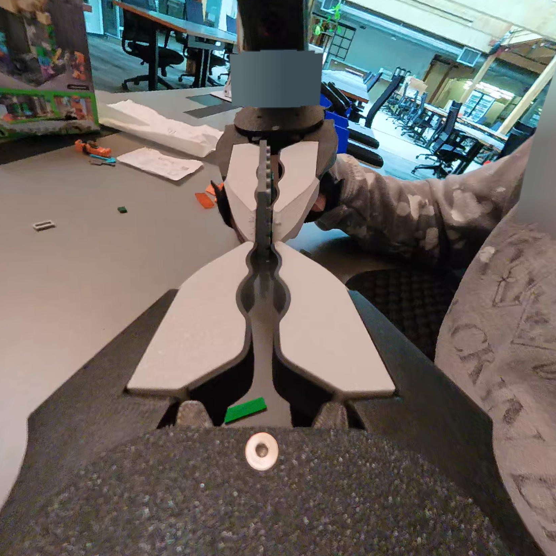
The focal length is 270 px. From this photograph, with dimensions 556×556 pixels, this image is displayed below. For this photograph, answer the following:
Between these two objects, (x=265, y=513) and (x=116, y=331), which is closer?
(x=265, y=513)

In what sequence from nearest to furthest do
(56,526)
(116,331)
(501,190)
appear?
(56,526), (116,331), (501,190)

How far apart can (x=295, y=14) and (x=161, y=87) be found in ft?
13.433

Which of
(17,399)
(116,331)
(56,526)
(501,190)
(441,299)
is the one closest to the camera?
(56,526)

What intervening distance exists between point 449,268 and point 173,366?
1.403ft

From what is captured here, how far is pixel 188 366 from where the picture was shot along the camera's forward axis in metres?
0.068

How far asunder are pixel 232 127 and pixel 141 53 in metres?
3.554

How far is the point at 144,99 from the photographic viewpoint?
2.201 feet

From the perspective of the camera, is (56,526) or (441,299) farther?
(441,299)

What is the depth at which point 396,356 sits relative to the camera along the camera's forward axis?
0.075m

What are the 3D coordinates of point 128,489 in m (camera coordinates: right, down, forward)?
(-0.024, 0.034, 0.045)

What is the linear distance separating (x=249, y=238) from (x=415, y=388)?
4.50 inches

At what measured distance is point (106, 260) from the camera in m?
0.252

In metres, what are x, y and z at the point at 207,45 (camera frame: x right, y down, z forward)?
(-0.787, -2.561, 2.823)

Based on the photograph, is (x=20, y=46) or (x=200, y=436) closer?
(x=200, y=436)

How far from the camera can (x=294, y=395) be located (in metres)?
0.074

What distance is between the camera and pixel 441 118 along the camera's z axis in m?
4.744

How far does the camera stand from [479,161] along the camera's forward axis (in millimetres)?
4196

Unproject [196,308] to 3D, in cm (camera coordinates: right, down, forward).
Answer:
(-2.6, 1.0, 8.5)

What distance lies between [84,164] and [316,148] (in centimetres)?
34.6

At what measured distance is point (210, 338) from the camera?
76mm

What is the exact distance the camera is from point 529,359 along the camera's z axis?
8.07 inches

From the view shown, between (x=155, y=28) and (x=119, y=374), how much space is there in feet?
11.741
